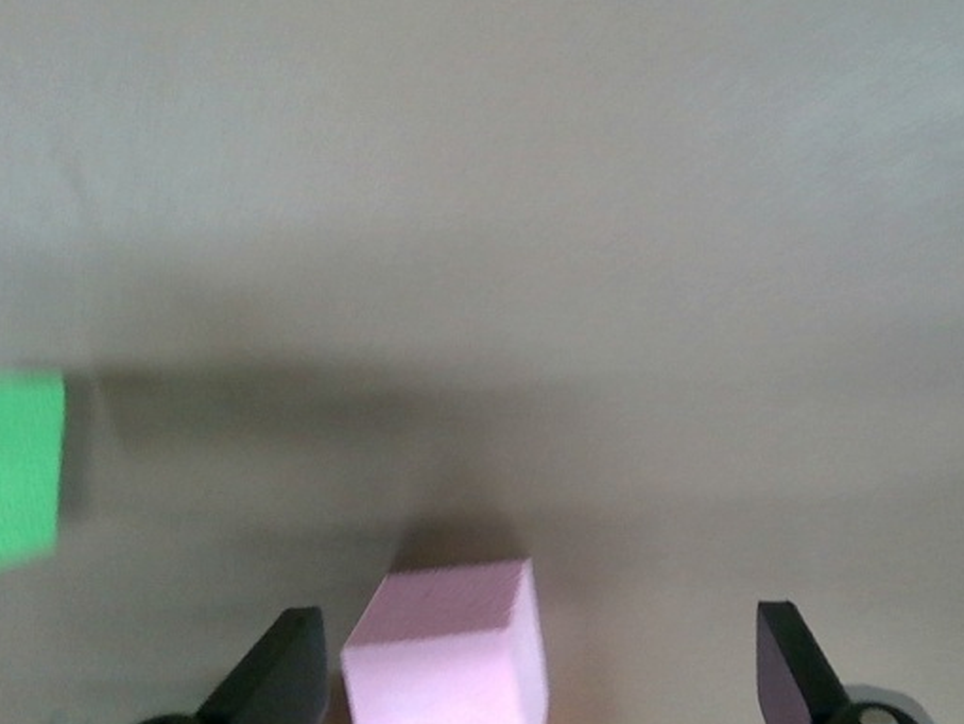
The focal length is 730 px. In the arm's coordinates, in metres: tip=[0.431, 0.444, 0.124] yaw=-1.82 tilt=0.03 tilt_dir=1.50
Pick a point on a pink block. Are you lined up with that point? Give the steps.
Pink block: at (445, 649)
Where the gripper would land: (569, 462)
Offset right in the image ≈ -0.038 m
Offset up in the image ≈ -0.044 m
Image right, in the arm's axes = (cos(yaw), sin(yaw)) = (cos(-1.82), sin(-1.82)) = (-0.247, -0.969)
Image up, in the arm's axes = (-sin(yaw), cos(yaw)) = (0.969, -0.247)
Move = offset right · image right + offset up · image up = -0.038 · (-0.247, -0.969) + (-0.044) · (0.969, -0.247) = (-0.033, 0.048) m
Target = tip + move = (0.431, 0.444) + (-0.033, 0.048) = (0.398, 0.492) m
Distance to move = √((-0.033)² + 0.048²) = 0.058 m
Lined up (within 0.02 m)? 0.058 ≥ 0.02, so no
